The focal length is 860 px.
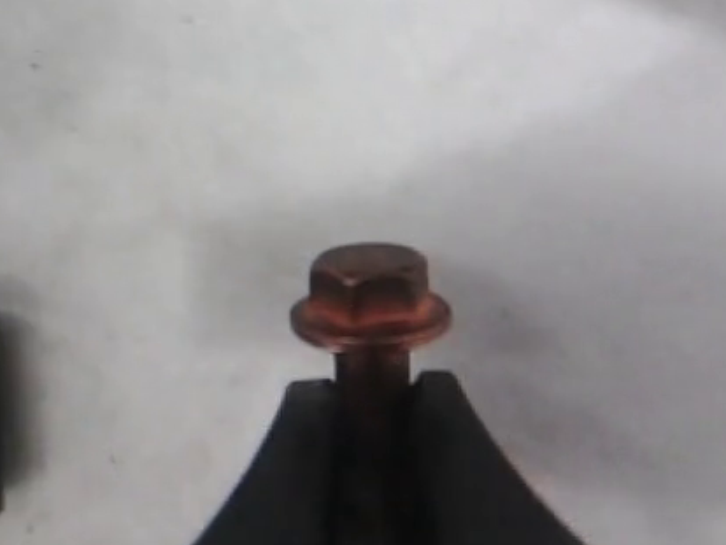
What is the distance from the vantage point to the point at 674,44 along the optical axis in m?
0.137

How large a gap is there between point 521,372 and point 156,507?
0.074 metres

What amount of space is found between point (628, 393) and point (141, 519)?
94mm

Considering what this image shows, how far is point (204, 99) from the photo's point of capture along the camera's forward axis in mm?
146

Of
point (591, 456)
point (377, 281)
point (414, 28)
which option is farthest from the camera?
point (591, 456)

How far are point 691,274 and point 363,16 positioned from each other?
0.234 ft

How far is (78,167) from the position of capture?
0.151 m

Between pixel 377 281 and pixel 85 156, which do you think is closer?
pixel 377 281

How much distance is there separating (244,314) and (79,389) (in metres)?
0.035

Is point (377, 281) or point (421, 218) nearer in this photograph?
point (377, 281)

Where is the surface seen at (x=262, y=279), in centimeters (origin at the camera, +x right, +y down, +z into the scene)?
(-1.8, 0.1, 15.5)

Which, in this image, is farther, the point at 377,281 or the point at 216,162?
the point at 216,162

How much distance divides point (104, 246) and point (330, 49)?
0.054 metres

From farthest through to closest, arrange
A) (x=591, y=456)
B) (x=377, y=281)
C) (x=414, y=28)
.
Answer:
1. (x=591, y=456)
2. (x=414, y=28)
3. (x=377, y=281)

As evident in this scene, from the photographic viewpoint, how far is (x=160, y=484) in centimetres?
16.8

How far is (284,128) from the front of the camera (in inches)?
5.76

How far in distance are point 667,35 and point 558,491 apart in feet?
0.273

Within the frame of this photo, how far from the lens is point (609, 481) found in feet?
0.528

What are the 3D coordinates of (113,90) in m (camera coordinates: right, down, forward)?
(-0.043, -0.032, 0.146)

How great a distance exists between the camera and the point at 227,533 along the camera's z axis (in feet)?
0.273

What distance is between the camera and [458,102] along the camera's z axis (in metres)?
0.143

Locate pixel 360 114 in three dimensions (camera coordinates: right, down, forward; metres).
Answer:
(0.000, -0.027, 0.145)

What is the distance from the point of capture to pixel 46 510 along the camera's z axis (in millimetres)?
172
